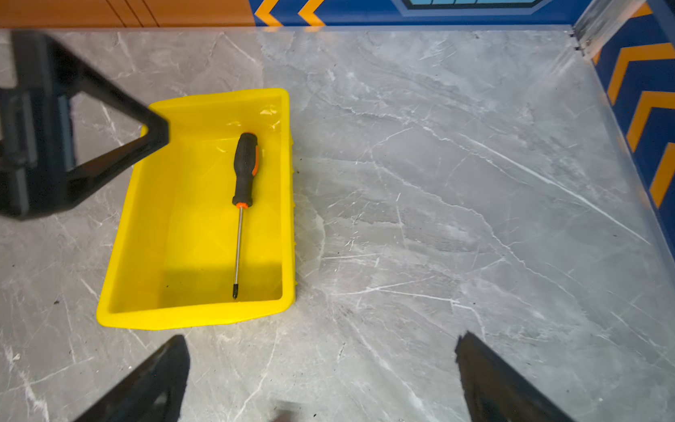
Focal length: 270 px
bin (x, y):
(195, 314)
the screwdriver distance from viewpoint:
339 mm
nearer to lens (point (77, 11) / point (497, 200)):
point (497, 200)
lens-to-point (433, 303) distance:
310 mm
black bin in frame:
no
